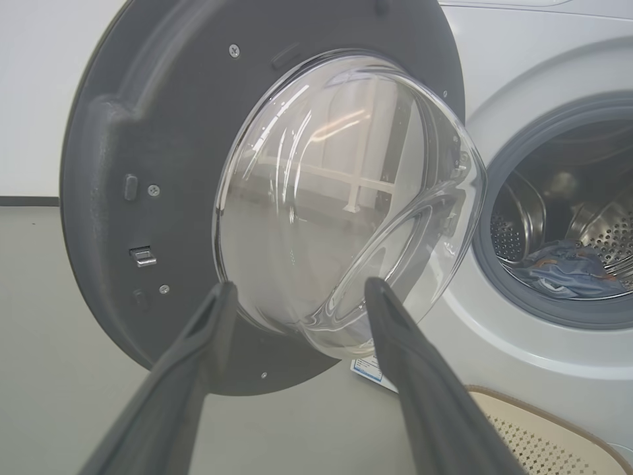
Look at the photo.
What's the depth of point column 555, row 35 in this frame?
It's 374 mm away.
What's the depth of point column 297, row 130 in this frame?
It's 222 mm away.
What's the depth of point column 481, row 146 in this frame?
It's 463 mm away.
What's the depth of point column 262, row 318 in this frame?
It's 260 mm away.
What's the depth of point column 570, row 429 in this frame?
It's 508 mm away.
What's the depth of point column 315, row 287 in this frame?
It's 268 mm away.
